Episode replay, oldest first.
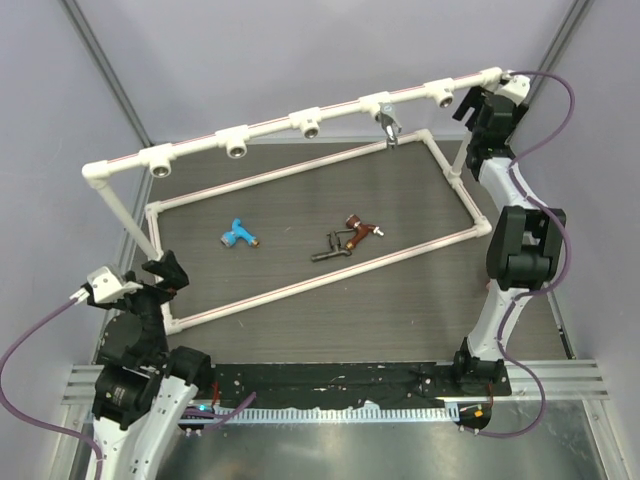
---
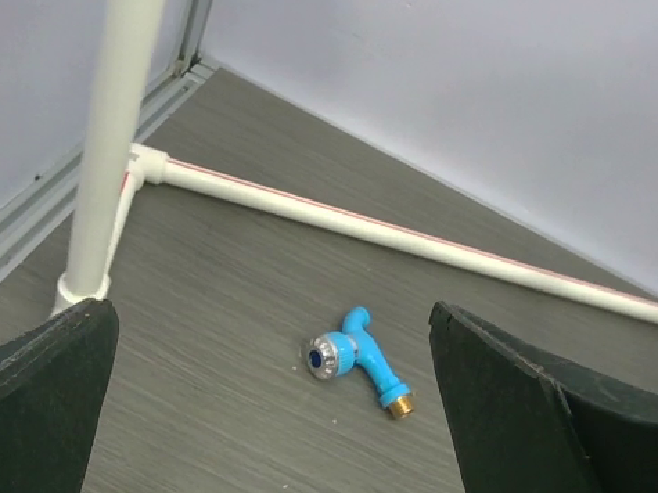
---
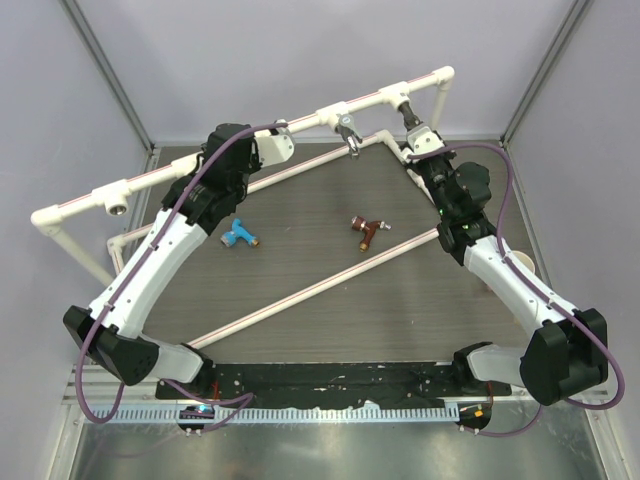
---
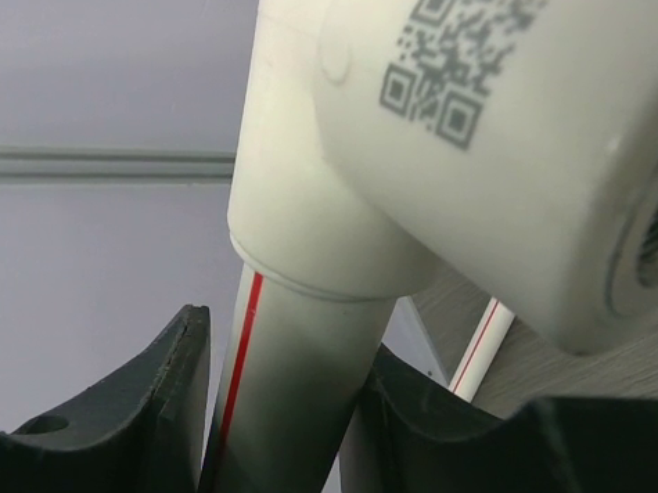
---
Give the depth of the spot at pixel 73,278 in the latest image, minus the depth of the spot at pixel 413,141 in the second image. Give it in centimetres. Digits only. -24.3
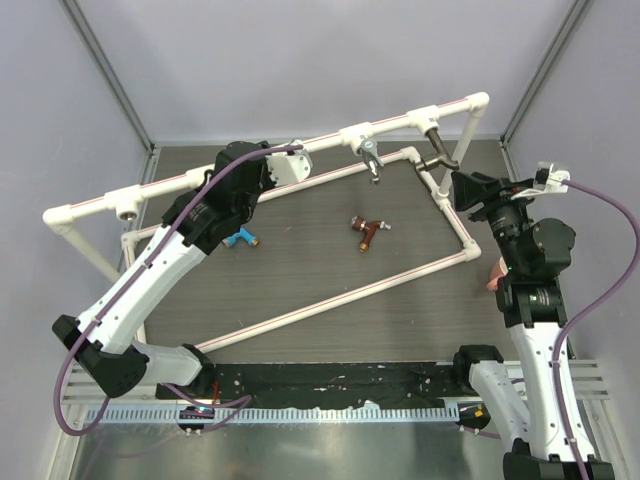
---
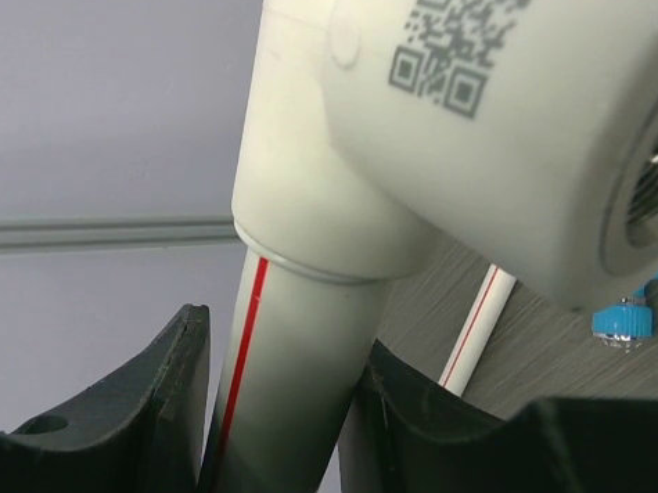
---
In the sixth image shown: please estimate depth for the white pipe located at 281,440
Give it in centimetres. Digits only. 10.1
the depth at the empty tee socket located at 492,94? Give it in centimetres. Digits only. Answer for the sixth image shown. 5.3
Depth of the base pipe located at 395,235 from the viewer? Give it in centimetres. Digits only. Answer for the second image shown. 60.8
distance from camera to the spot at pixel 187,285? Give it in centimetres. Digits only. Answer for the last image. 68.8
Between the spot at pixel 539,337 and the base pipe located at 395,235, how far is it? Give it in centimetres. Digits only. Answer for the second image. 19.8
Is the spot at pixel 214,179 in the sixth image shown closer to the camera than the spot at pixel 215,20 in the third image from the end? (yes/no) No
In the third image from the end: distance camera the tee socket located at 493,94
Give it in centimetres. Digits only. 4.7
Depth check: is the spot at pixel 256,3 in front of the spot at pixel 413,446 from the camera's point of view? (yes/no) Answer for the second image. No
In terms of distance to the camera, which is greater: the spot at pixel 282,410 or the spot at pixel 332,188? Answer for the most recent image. spot at pixel 282,410
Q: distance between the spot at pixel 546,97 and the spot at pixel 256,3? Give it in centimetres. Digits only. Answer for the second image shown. 38.5
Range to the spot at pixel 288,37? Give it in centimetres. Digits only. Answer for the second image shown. 71.9
